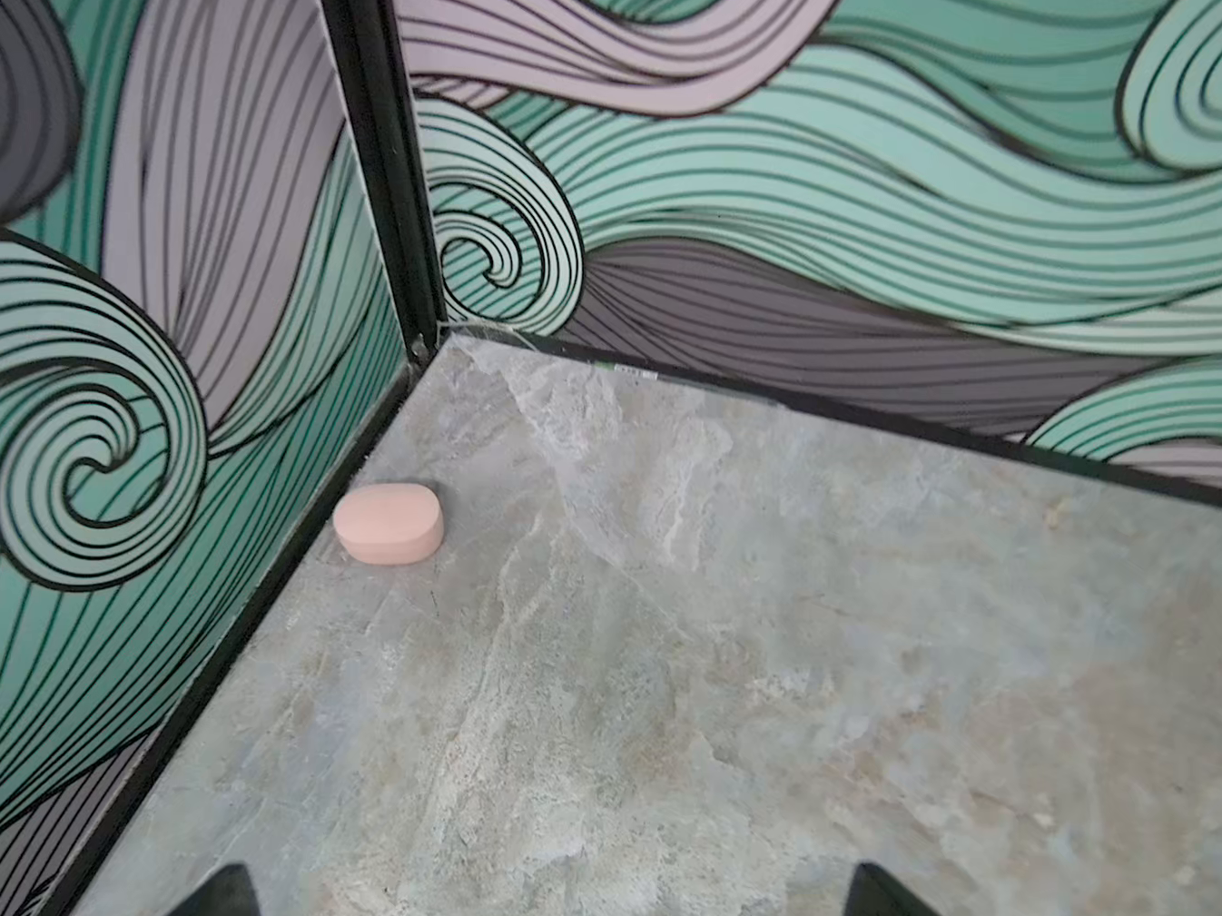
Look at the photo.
What's the actual width across the pink oval block? Reply in plain English.
The real width of the pink oval block is roughly 6.0 centimetres.
Find the depth of the pink oval block. Reply in plain English.
The pink oval block lies at roughly 33.8 centimetres from the camera.
